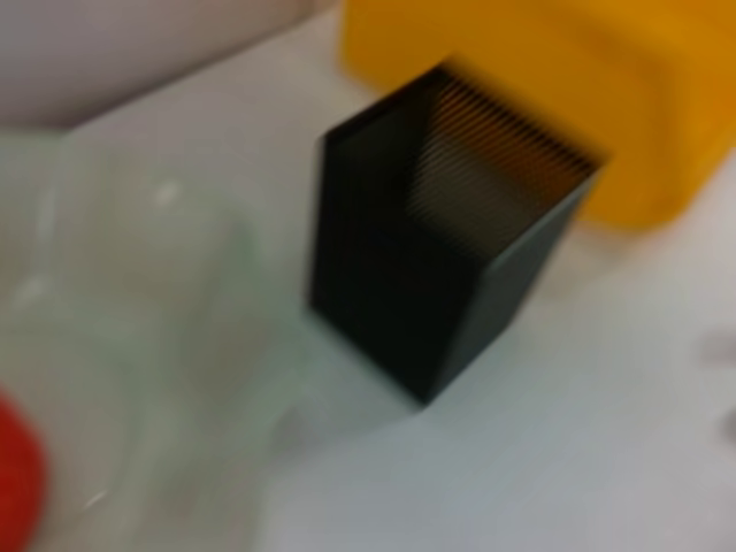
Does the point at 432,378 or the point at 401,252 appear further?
the point at 432,378

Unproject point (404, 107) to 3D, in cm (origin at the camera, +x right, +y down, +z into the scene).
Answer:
(1.7, -6.6, 27.0)

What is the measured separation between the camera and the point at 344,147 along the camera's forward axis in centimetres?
24.9

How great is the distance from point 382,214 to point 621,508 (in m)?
0.161

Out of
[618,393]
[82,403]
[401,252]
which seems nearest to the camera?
[401,252]

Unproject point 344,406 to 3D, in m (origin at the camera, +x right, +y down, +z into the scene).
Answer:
(-0.007, 0.054, 0.298)

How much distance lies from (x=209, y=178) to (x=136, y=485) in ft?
0.528

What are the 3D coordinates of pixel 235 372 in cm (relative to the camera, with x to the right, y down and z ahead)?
(-5.0, 3.7, 28.1)

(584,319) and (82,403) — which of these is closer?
(82,403)

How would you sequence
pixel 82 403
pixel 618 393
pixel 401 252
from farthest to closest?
pixel 618 393
pixel 82 403
pixel 401 252

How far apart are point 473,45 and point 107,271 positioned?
0.653ft

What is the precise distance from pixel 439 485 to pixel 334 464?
4.4 cm

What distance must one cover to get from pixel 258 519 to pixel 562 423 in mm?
138

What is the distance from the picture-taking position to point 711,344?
0.348 meters

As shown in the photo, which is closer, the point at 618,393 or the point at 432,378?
the point at 432,378

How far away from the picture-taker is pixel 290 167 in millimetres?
376

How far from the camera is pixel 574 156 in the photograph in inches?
10.08

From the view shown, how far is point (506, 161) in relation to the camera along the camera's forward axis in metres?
0.276

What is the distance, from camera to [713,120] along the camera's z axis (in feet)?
1.237

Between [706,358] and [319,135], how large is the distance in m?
0.230

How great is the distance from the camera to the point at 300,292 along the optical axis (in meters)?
0.326

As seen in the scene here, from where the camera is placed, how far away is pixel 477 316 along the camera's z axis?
0.840 ft

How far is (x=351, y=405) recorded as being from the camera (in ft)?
0.980
